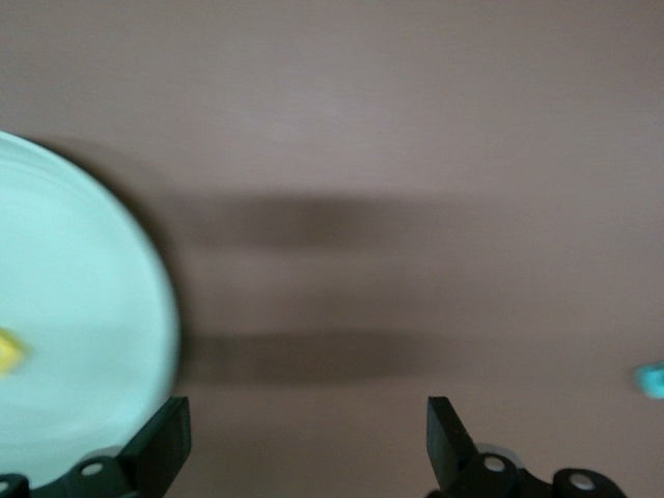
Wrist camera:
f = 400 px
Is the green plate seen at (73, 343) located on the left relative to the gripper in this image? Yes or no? Yes.
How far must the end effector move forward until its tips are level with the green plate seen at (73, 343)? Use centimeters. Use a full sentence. Looking down the gripper's axis, the fingertips are behind the green plate seen at (73, 343) by 6.2 centimeters.
